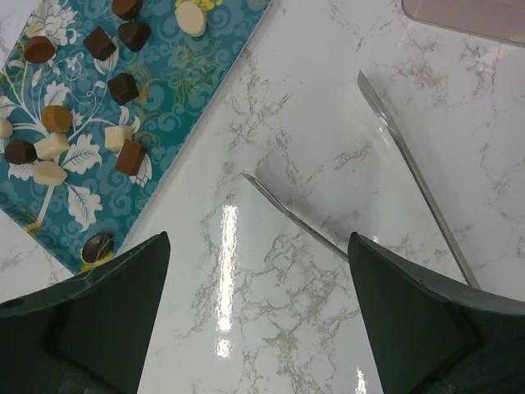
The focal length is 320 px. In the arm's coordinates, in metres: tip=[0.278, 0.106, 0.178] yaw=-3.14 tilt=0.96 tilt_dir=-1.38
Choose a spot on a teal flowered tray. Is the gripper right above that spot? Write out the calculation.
Teal flowered tray: pixel (179, 69)
Where the gripper would land: (302, 231)
Gap right in the picture ≈ -0.129 m
Gap up in the picture ≈ 0.174 m
Picture right, in the arm's axes = (cos(yaw), sin(yaw)) = (cos(-3.14), sin(-3.14)) = (-1.000, -0.002)
Picture up, in the arm's axes = (-sin(yaw), cos(yaw)) = (0.002, -1.000)
Move = gap right * picture right + gap up * picture up = -0.129 * (-1.000, -0.002) + 0.174 * (0.002, -1.000) = (0.129, -0.174) m
New position = tip + move = (0.278, 0.106) + (0.129, -0.174) = (0.407, -0.068) m
Length of the move = sqrt(0.129^2 + (-0.174)^2) = 0.217 m
Lined up (within 0.02 m)? 0.217 >= 0.02, so no
